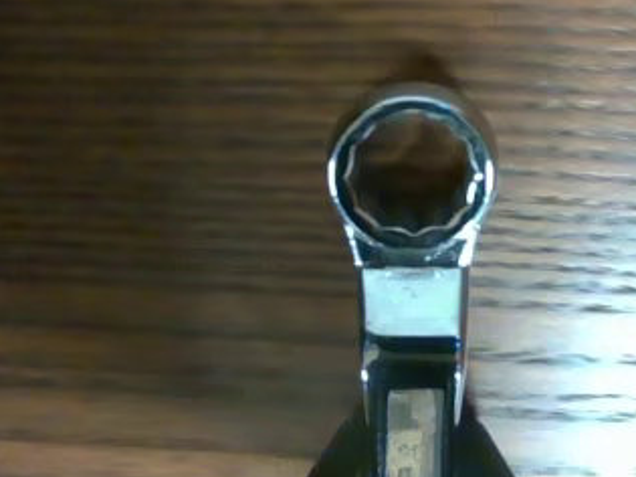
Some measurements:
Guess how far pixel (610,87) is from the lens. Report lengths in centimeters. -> 7.2 centimeters.
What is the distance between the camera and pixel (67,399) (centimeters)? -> 10.2 centimeters.
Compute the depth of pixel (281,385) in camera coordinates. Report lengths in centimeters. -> 9.6 centimeters.
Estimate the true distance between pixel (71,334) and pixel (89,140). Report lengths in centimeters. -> 2.9 centimeters.
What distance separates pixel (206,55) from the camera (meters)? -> 0.078 meters.
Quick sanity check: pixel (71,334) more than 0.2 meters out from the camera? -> No.
